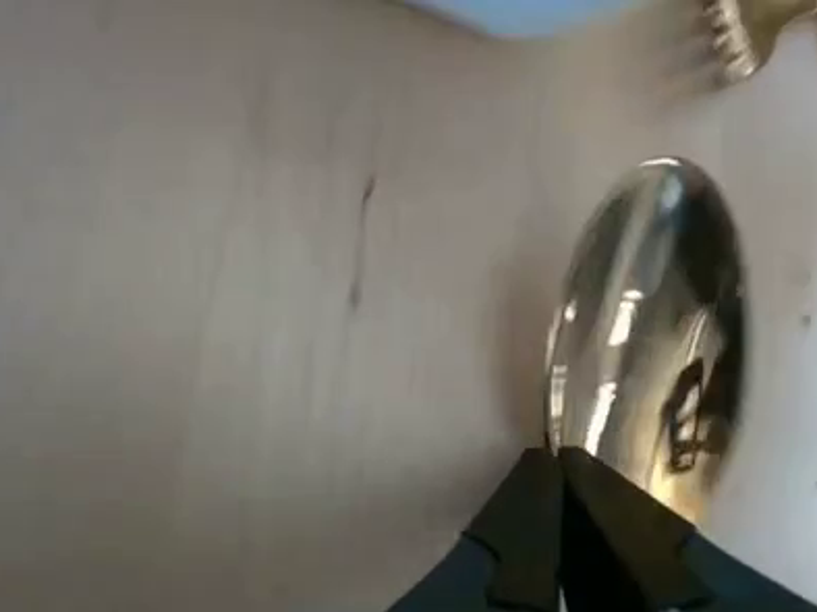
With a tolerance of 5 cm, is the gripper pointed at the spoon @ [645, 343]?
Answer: Yes.
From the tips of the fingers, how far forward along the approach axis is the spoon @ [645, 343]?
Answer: 1.5 cm.
